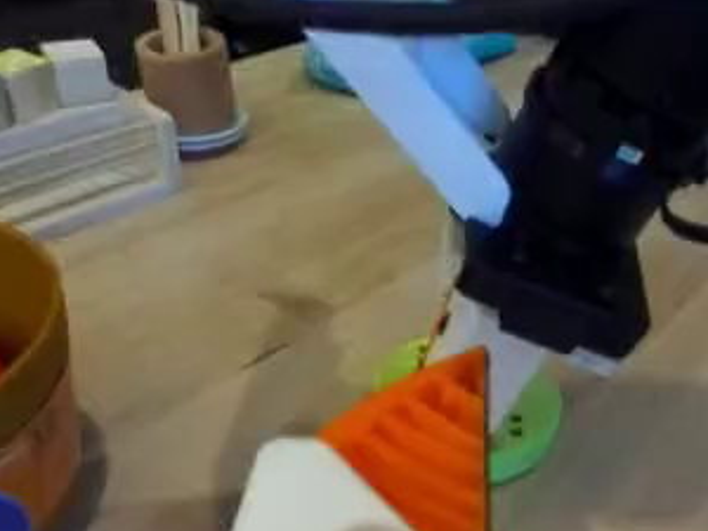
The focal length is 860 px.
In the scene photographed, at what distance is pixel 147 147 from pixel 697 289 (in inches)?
13.71

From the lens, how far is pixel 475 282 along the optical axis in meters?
0.258

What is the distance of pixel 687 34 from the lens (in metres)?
0.224

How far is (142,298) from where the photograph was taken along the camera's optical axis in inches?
19.02

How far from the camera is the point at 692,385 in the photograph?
0.427 meters

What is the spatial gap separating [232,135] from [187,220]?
0.097m

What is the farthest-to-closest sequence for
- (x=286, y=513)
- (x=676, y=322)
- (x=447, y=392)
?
(x=676, y=322) → (x=447, y=392) → (x=286, y=513)

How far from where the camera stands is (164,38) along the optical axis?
2.036 ft

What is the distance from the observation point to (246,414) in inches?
16.03

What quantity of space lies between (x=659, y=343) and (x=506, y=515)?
15.8cm

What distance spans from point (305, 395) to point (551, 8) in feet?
0.853

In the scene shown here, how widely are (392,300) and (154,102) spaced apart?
233 millimetres

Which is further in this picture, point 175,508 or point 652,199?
point 175,508

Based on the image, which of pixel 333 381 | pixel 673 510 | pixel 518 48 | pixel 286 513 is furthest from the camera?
pixel 518 48

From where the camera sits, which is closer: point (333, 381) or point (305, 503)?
point (305, 503)

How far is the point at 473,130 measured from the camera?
0.843 ft

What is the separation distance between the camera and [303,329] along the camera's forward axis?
1.513 feet

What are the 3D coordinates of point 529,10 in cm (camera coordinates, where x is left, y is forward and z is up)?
(-4.1, 20.0, 5.9)

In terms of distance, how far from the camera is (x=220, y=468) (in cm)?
37.8

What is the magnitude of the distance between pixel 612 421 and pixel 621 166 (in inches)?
7.60

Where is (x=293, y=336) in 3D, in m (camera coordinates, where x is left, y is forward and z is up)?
(0.031, 0.457, -0.037)

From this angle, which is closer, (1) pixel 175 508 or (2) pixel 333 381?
(1) pixel 175 508

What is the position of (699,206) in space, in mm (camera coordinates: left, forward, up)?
(-245, 589, 43)
